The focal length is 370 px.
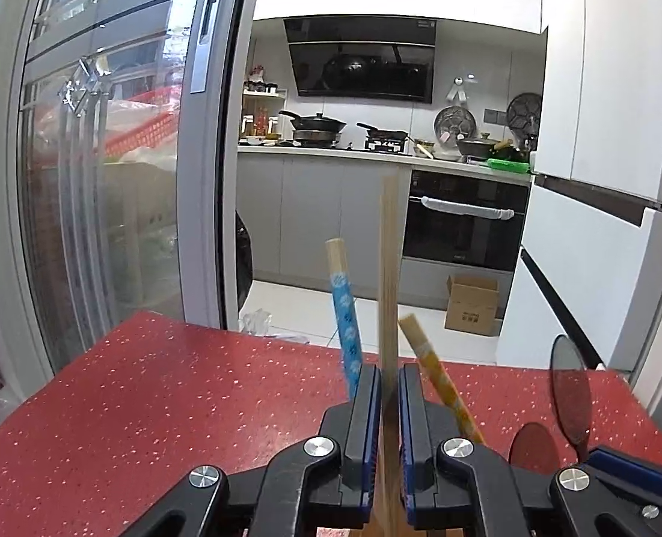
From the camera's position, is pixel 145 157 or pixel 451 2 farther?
pixel 451 2

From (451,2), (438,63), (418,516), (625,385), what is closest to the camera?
(418,516)

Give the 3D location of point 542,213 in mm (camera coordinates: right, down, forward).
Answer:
(646, -177, 1008)

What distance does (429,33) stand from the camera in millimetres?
1669

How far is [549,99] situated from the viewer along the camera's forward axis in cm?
98.6

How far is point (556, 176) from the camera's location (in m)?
0.892

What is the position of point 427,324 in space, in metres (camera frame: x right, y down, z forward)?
(0.469, 0.272, 1.755)

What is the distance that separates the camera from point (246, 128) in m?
2.249

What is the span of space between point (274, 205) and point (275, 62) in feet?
3.460

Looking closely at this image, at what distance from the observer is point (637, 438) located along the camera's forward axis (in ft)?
0.922

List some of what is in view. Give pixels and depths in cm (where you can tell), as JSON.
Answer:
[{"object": "white fridge", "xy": [616, 168], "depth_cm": 50.6}, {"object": "red speckled countertop", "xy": [146, 409], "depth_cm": 34.7}, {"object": "glass sliding door", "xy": [105, 139]}, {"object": "blue-patterned chopstick", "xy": [344, 313], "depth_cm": 13.6}]

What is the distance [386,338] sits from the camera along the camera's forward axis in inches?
4.76

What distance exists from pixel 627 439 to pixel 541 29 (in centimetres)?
193.7

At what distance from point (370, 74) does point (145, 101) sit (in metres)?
1.854

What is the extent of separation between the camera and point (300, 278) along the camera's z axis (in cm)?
211.9

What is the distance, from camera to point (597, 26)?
545 millimetres

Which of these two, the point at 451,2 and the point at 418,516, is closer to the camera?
the point at 418,516

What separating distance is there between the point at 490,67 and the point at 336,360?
215.1cm
